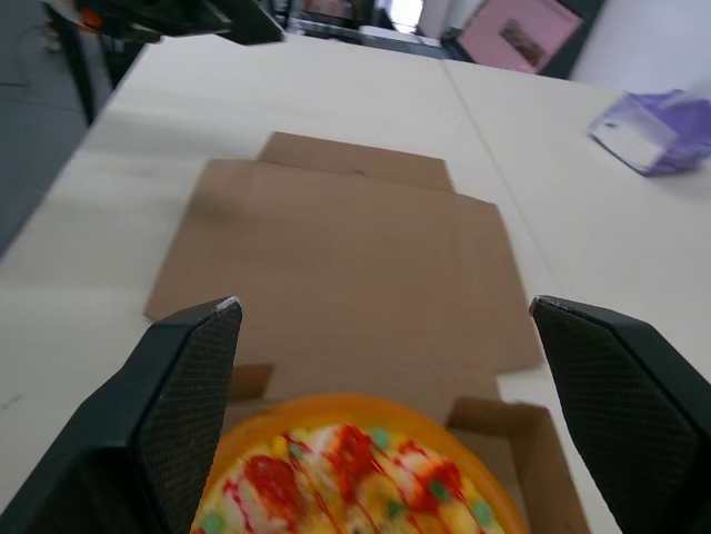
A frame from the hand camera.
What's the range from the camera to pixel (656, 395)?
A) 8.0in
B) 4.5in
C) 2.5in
C)
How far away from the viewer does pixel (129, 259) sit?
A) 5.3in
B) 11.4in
B)
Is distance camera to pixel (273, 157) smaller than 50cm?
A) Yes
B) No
A)
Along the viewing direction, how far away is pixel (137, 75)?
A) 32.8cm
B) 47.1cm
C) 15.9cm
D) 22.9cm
B)
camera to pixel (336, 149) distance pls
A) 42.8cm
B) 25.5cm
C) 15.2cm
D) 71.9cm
A)
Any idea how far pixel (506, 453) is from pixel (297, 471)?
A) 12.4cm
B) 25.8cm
A)
